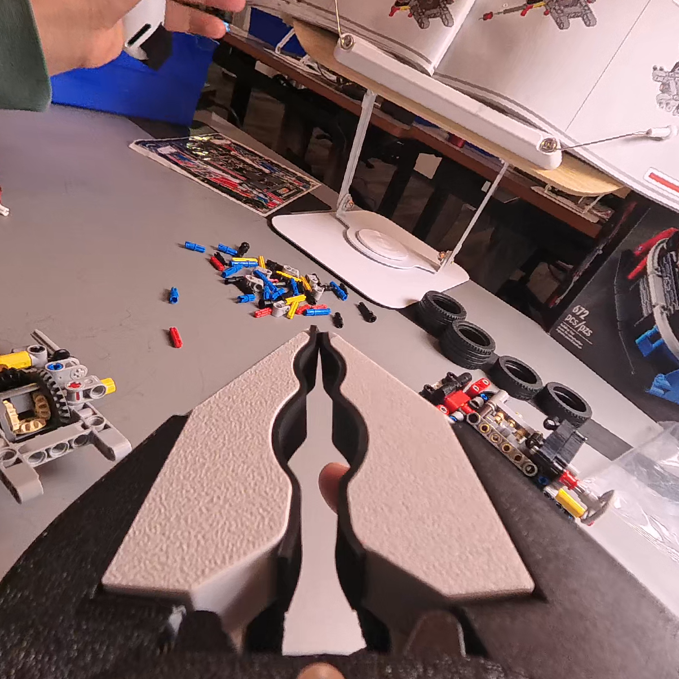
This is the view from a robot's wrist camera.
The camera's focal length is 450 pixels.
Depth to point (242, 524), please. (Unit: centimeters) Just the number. 7.0
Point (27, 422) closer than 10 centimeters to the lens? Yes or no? No
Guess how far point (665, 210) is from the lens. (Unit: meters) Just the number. 0.449
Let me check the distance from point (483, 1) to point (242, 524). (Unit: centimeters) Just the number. 45.5
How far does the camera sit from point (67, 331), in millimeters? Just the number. 242
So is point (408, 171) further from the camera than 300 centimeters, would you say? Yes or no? No
